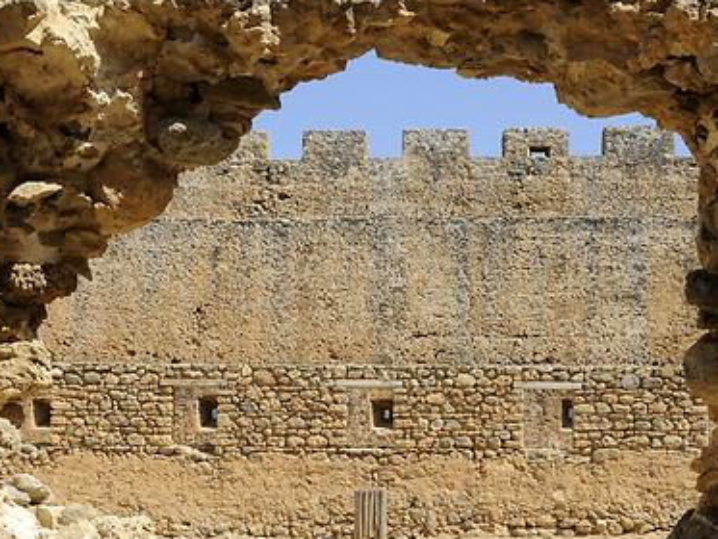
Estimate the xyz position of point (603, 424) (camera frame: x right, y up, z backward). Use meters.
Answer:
(3.09, -1.98, -16.96)

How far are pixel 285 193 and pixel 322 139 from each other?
0.87 m

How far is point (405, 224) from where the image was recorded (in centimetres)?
1734

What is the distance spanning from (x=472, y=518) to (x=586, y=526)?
142 cm

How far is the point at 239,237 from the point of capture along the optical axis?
17248mm

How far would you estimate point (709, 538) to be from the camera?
5251 millimetres

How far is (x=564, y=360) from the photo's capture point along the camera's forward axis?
1713 cm

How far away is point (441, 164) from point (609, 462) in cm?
439

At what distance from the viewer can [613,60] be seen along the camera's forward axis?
220 inches

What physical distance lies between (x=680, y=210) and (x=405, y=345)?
399cm

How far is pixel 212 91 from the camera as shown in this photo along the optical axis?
19.0ft

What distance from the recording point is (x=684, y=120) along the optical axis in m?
5.52

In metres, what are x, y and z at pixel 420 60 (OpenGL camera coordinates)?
(0.26, 0.88, -5.74)

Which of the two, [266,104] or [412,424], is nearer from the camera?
[266,104]

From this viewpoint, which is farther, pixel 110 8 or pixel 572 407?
pixel 572 407

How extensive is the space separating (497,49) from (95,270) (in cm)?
1169

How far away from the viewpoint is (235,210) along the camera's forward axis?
56.9 feet

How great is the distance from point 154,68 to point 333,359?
37.8 ft

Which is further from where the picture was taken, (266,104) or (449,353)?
(449,353)

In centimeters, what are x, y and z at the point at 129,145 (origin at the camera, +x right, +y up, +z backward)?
(-100, 54, -574)

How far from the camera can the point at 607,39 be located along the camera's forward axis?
5548 mm
